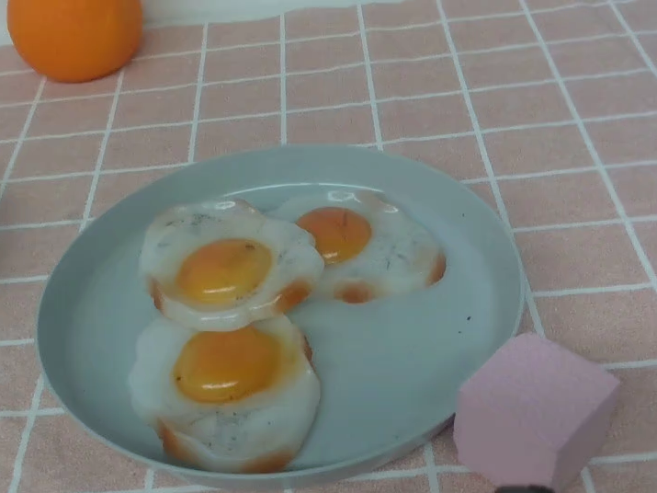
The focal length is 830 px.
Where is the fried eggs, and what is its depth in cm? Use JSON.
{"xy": [224, 277], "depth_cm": 32.6}
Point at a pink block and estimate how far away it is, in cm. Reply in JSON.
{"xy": [531, 408], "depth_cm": 24.4}
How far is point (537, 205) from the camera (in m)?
0.36
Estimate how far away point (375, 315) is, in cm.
32.7
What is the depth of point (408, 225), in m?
0.36
